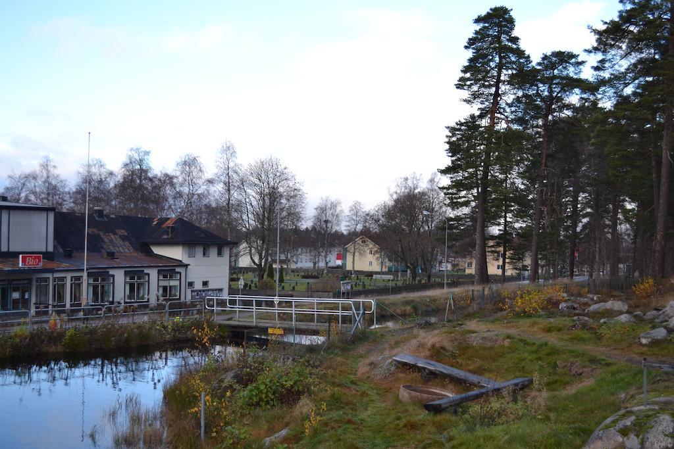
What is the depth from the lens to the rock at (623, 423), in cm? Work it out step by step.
Opposite edges: (614, 426), (635, 418)
Physical span across the view ≈ 30.0 cm
Span in the image = √((635 − 614)² + (426 − 418)²) = 22 px
Focal length ≈ 560 px
Distance from the camera = focal length × physical span / span in the image = 560 × 30.0 / 22 = 763.6 cm
